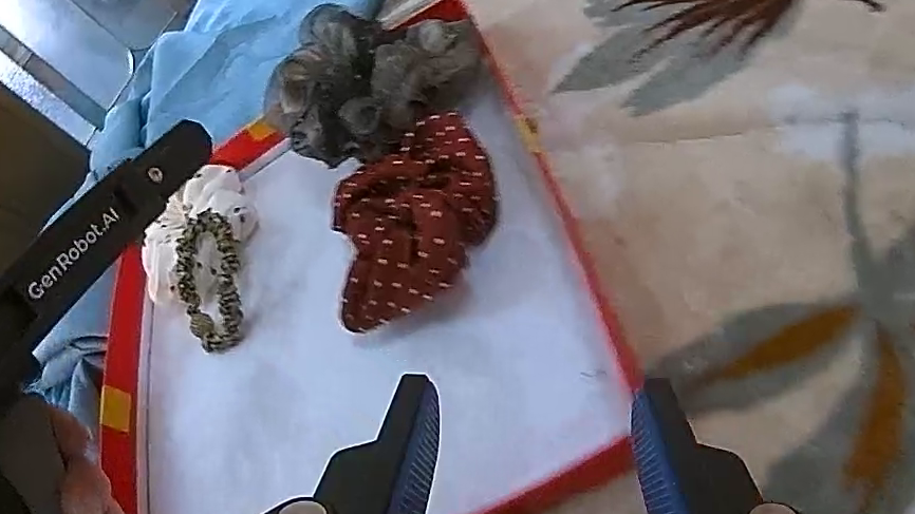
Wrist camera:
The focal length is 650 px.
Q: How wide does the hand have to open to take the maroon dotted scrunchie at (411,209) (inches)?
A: 2.7 inches
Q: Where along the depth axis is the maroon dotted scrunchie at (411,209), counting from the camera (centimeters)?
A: 23.7 centimeters
